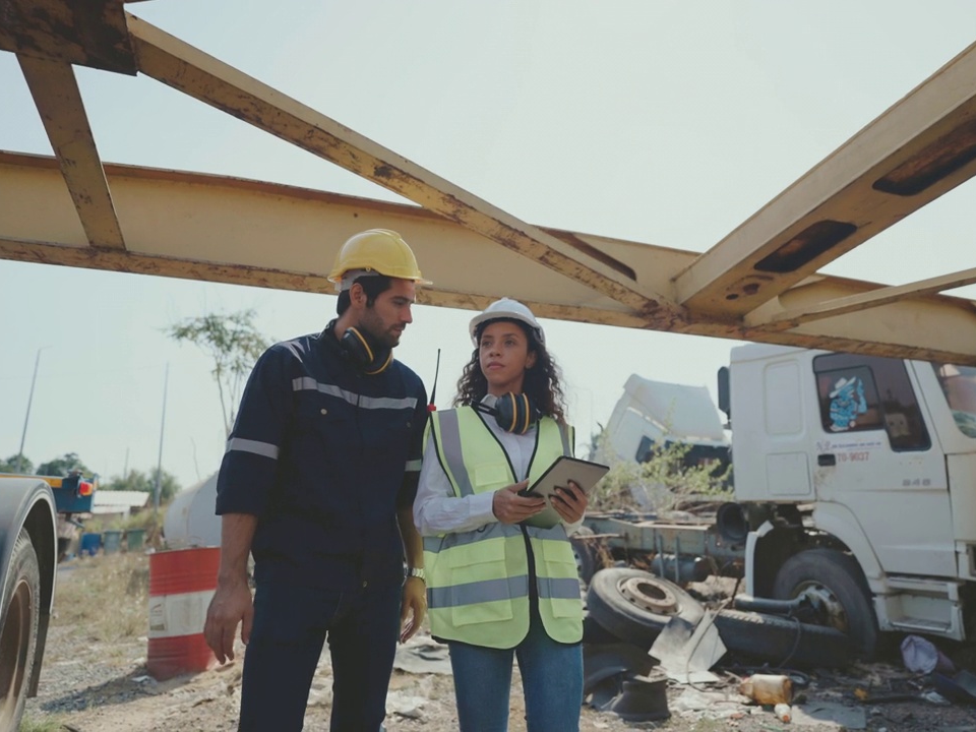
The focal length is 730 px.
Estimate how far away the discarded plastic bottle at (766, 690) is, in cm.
484.8
